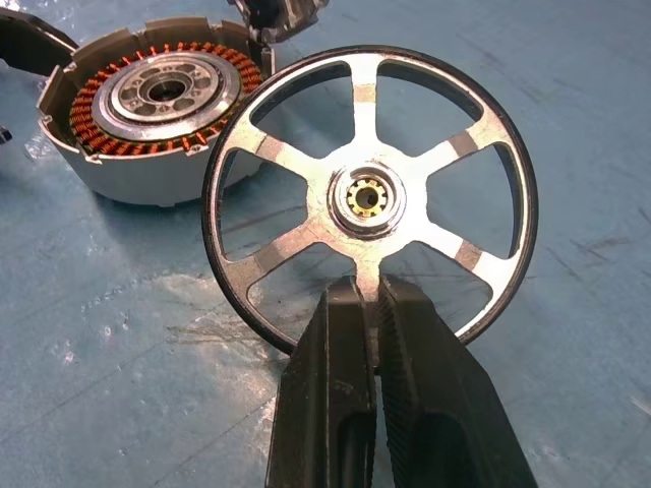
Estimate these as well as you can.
Depth-wise, which is further back, the point at x=174, y=462 or the point at x=184, y=246?
the point at x=184, y=246

Where along the depth axis is the point at x=548, y=28, counting from the camera?
244 millimetres

Given the point at x=556, y=291 and the point at x=237, y=88, return the one closer to the camera.
the point at x=556, y=291

In the actual world, the point at x=630, y=26 is how far from the point at x=556, y=291?
212 millimetres

Ranking the point at x=630, y=26 and the point at x=229, y=275 by distance from the camera, which comes out farther?
the point at x=630, y=26

Report the point-to-point distance between the point at x=174, y=462 and the point at x=548, y=28.
298 millimetres

